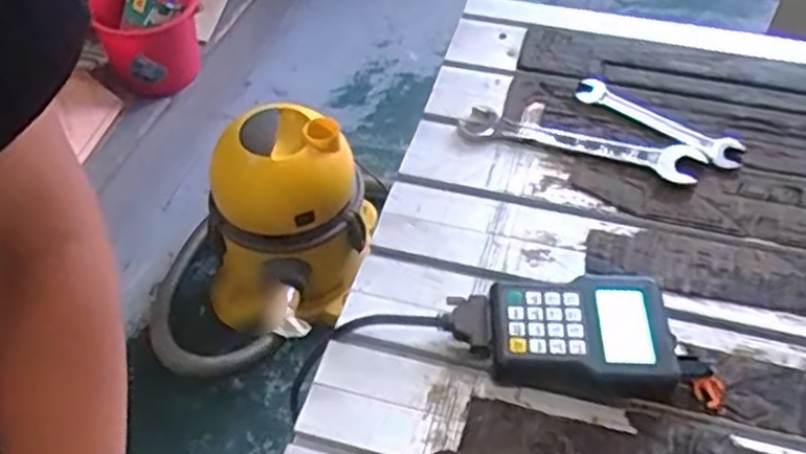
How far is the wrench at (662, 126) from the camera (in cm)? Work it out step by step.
Edge pixels: (575, 90), (741, 163)
Actual size across the view ≈ 20.1 cm
Size in pixels = sqrt((741 - 575)^2 + (163 - 90)^2) = 181 px
Focal length ≈ 760 px
Depth = focal length * actual size / size in pixels = 760 * 20.1 / 181 = 84.4 cm
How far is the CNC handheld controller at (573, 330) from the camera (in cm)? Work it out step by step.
Edge pixels: (490, 344), (672, 336)
Actual size across the view ≈ 15.5 cm
Size in pixels = sqrt((672 - 490)^2 + (344 - 336)^2) = 182 px
Depth = focal length * actual size / size in pixels = 760 * 15.5 / 182 = 64.7 cm
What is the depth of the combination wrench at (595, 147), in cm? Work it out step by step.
Edge pixels: (471, 112), (707, 164)
Actual size across the view ≈ 26.0 cm
Size in pixels = sqrt((707 - 471)^2 + (164 - 112)^2) = 242 px
Depth = focal length * actual size / size in pixels = 760 * 26.0 / 242 = 81.7 cm
